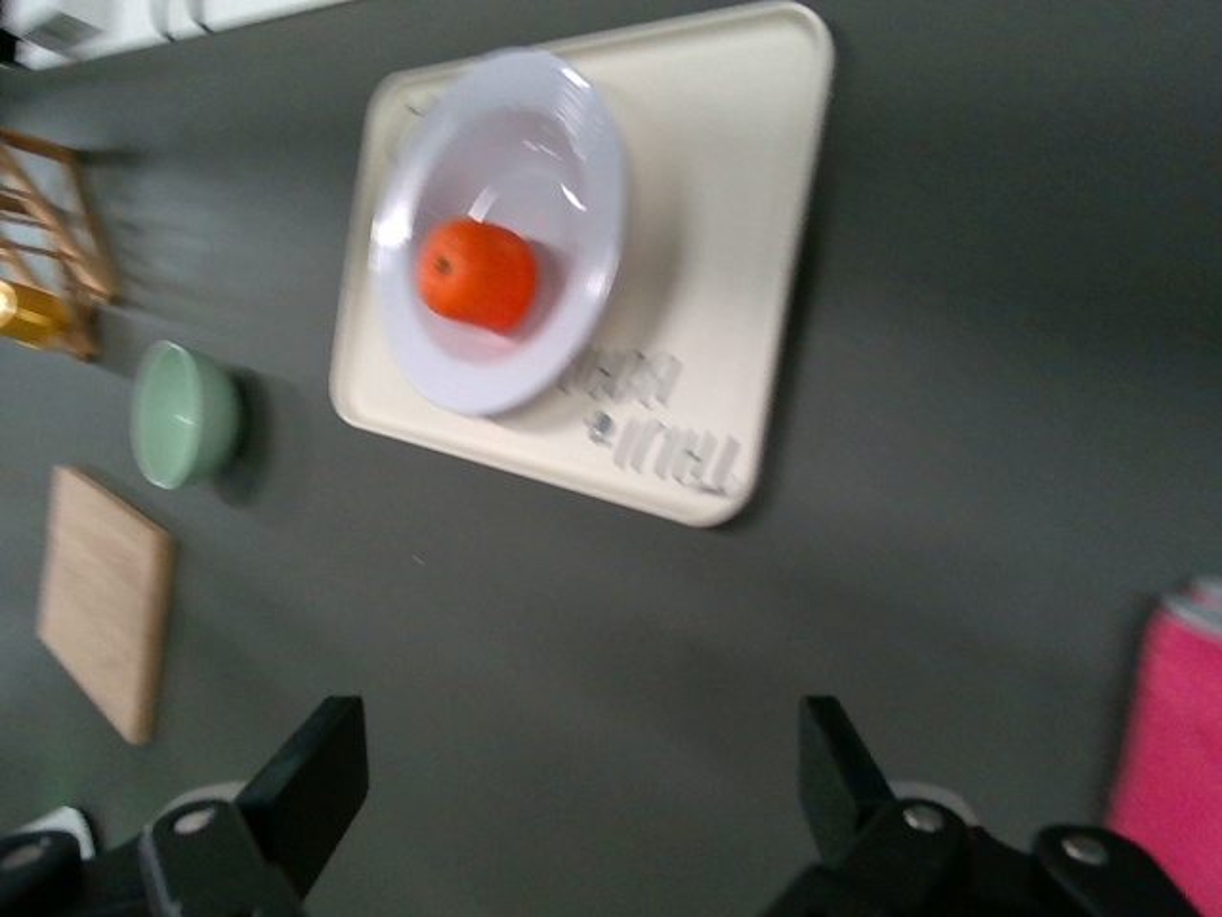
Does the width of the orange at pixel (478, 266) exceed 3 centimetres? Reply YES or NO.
YES.
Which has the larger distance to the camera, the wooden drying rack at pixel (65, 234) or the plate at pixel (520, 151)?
The wooden drying rack is more distant.
